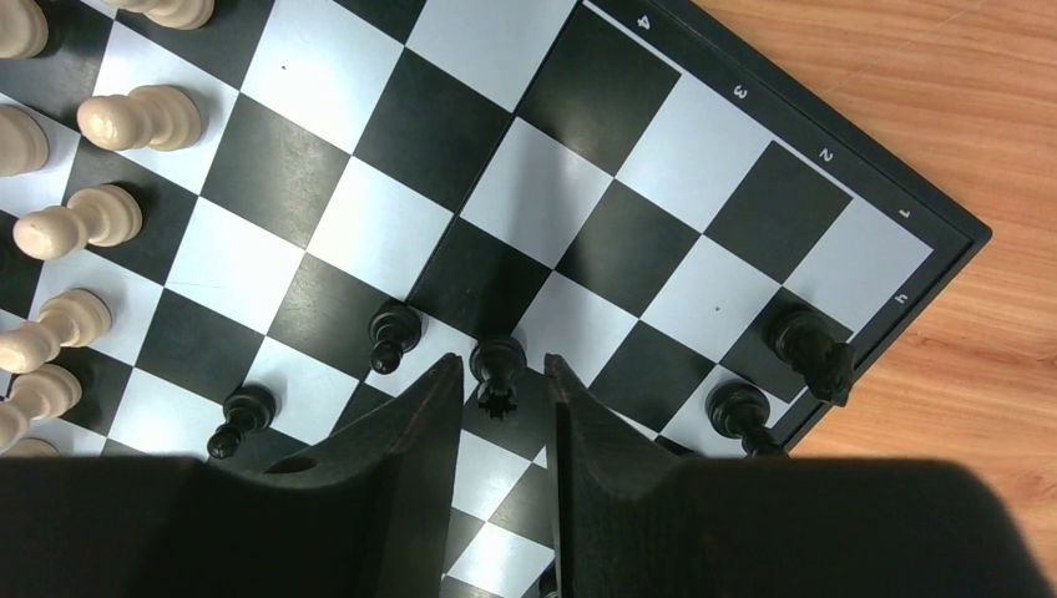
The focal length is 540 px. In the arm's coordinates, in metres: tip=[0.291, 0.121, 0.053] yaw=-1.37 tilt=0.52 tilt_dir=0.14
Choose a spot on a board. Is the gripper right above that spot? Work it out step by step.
Board: at (374, 224)
Where the gripper would land: (502, 350)
Offset right in the picture: about -0.036 m
Offset up in the picture: about 0.036 m
Picture right, in the arm's axes = (cos(yaw), sin(yaw)) = (cos(-1.37), sin(-1.37)) = (0.199, -0.980)
Picture up, in the arm's axes = (-sin(yaw), cos(yaw)) = (0.980, 0.199)
Move = offset right * picture right + offset up * picture up = -0.036 * (0.199, -0.980) + 0.036 * (0.980, 0.199) = (0.028, 0.042) m
New position = tip + move = (0.291, 0.121) + (0.028, 0.042) = (0.319, 0.163) m
Distance to move = sqrt(0.028^2 + 0.042^2) = 0.050 m
Lined up (within 0.02 m)? 0.050 >= 0.02, so no
